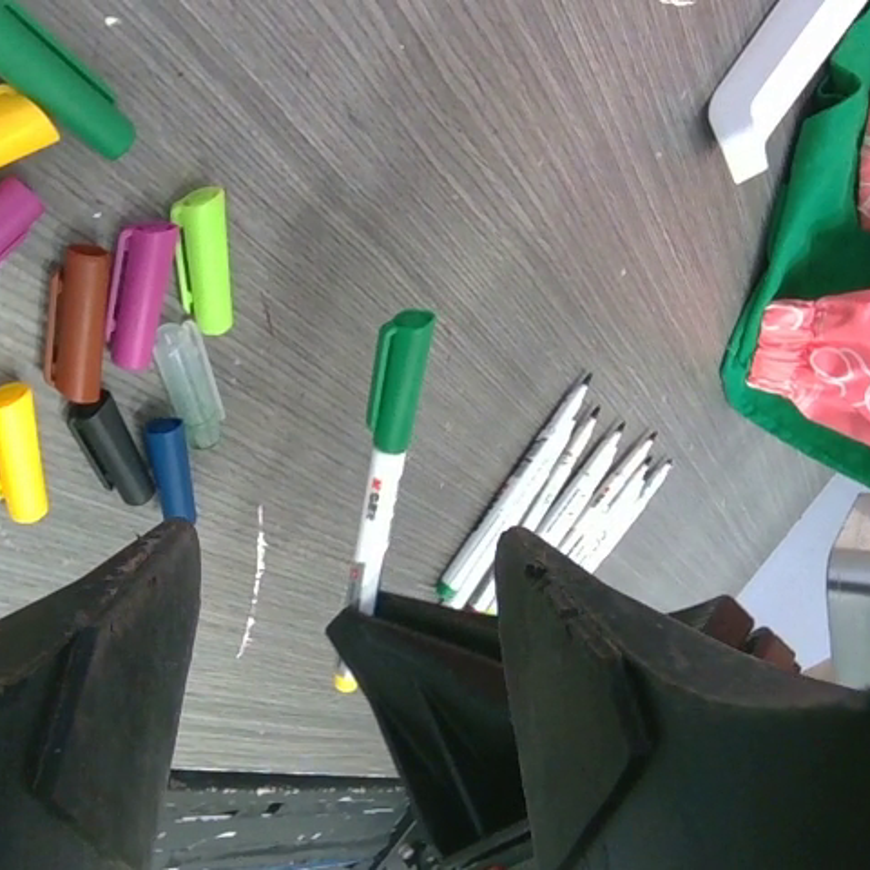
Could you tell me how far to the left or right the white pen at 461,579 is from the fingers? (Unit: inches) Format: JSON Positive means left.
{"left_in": -2.2}
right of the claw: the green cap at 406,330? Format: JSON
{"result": true}
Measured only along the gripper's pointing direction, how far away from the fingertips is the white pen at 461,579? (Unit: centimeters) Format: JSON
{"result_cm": 12.2}
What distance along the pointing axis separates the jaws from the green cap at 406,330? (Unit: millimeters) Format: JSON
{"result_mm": 70}
